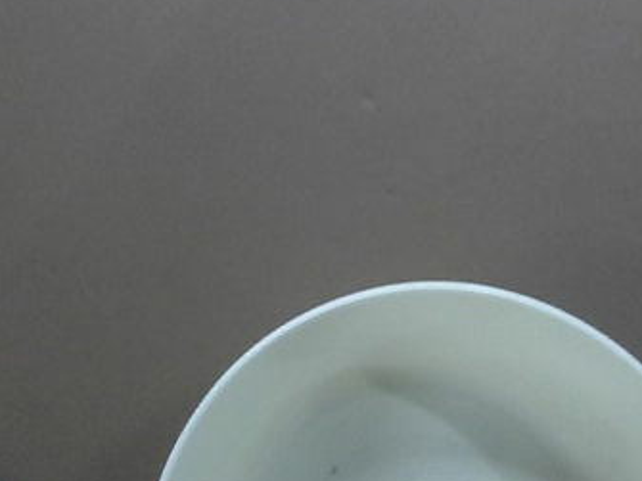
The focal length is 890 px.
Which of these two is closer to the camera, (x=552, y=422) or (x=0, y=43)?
(x=552, y=422)

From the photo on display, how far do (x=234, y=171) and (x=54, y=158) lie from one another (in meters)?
0.049

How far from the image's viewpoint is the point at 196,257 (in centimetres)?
23.8

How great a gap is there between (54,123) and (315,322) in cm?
10.2

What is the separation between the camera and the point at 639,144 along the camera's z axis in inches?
9.89

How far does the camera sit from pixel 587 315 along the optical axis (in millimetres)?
238

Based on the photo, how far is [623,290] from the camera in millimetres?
240

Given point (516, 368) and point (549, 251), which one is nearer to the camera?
point (516, 368)

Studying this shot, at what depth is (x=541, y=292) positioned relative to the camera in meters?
0.239

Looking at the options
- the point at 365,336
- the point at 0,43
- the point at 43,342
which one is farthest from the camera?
the point at 0,43

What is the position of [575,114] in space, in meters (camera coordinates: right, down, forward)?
(0.073, -0.036, 0.253)

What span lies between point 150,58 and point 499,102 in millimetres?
101

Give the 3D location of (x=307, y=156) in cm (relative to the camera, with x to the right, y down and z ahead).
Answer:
(-0.4, -2.3, 24.7)

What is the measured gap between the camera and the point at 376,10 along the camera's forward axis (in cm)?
26.0

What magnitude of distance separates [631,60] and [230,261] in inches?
5.16

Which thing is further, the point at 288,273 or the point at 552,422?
the point at 288,273

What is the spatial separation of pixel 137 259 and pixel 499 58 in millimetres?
118

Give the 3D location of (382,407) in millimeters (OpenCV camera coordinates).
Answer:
(15, 41, 222)

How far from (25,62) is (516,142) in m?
0.141

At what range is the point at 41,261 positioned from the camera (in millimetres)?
236

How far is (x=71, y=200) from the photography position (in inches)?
9.48

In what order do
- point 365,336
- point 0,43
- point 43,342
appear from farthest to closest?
point 0,43 > point 43,342 > point 365,336

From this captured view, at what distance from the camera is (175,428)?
8.92 inches
